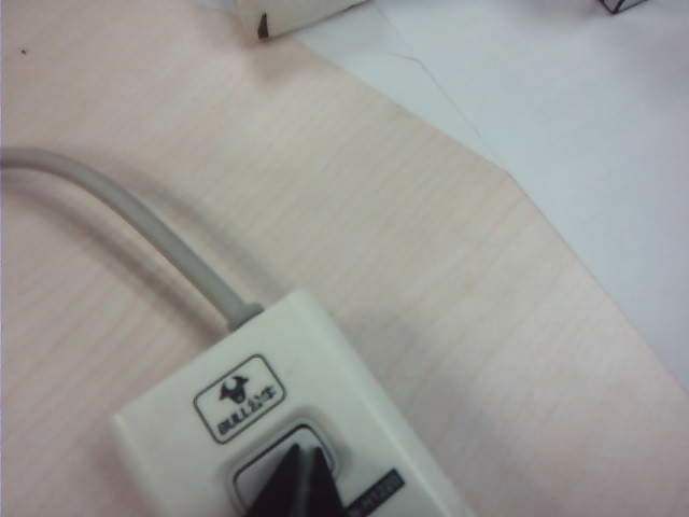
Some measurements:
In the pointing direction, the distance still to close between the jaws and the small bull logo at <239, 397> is 0.017 m.
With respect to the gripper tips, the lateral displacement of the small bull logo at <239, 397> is 0.017 m left.
